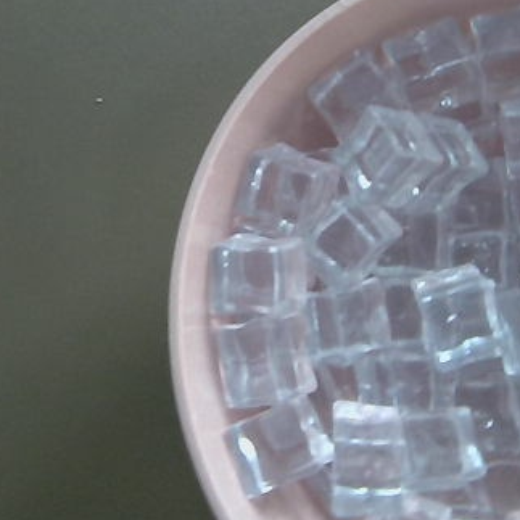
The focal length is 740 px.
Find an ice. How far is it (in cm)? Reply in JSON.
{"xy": [280, 446], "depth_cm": 20.5}
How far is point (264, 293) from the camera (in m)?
0.221
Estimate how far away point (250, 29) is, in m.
0.319
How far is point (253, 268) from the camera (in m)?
0.221
